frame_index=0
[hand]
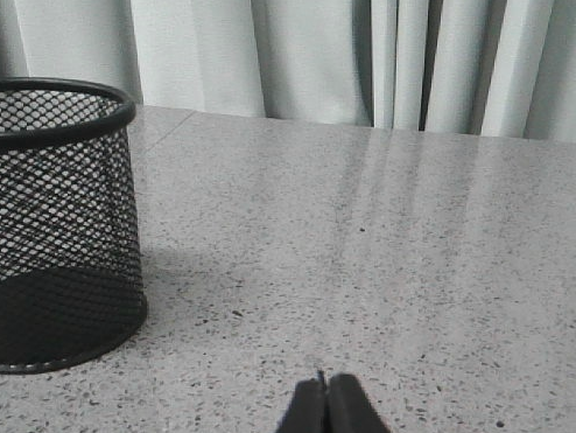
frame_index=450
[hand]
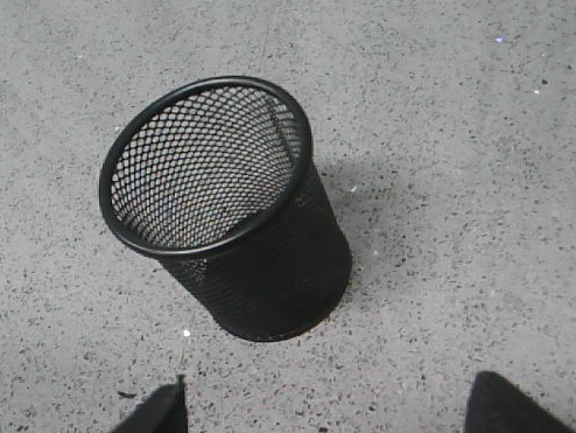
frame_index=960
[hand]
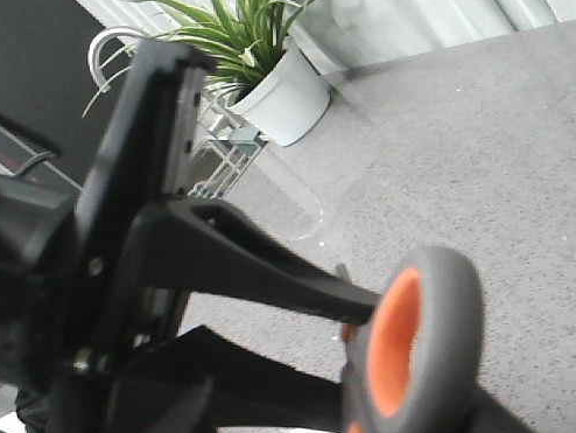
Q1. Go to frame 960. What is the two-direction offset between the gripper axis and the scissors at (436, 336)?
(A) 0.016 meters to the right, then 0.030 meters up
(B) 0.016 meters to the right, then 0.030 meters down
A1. A

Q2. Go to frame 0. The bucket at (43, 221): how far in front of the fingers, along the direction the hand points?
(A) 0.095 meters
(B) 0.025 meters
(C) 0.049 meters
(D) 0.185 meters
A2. A

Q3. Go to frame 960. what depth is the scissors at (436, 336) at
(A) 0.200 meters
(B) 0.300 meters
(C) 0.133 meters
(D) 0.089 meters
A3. D

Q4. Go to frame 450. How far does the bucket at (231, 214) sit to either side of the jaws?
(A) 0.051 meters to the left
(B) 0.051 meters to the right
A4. A

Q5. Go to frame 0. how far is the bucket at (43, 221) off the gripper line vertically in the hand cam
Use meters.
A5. 0.015 meters up.

